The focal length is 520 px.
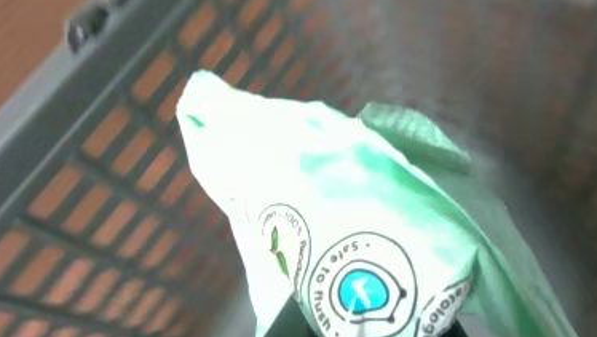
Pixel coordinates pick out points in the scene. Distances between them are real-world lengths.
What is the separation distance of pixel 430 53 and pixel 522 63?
7.0 centimetres

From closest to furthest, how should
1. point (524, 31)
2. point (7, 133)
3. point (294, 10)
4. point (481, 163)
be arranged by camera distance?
point (7, 133), point (524, 31), point (294, 10), point (481, 163)

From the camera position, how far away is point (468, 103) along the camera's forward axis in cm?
37.4

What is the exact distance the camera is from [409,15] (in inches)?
13.01

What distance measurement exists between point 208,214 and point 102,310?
0.273 ft

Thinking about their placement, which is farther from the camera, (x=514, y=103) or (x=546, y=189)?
(x=546, y=189)

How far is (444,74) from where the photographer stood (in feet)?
1.188

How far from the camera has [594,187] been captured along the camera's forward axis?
1.150 ft

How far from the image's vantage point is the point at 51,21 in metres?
0.403

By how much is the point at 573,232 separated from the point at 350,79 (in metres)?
0.209

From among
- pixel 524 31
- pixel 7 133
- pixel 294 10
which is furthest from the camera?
pixel 294 10

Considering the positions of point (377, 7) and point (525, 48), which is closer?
point (525, 48)

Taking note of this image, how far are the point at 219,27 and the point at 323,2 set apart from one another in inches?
3.40

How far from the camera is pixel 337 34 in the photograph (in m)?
0.370

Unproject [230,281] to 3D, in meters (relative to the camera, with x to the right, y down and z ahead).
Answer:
(-0.050, 0.086, 0.415)

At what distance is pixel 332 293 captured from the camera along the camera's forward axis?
2.89 inches

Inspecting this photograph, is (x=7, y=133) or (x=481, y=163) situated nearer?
(x=7, y=133)

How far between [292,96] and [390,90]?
0.092m

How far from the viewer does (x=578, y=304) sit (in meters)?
0.355

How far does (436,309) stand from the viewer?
6.9cm

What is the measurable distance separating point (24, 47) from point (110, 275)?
19.4 centimetres

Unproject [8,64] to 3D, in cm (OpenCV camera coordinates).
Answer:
(-20.8, -7.6, 39.4)

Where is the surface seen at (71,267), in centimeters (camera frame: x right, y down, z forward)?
(-11.8, 5.1, 29.0)
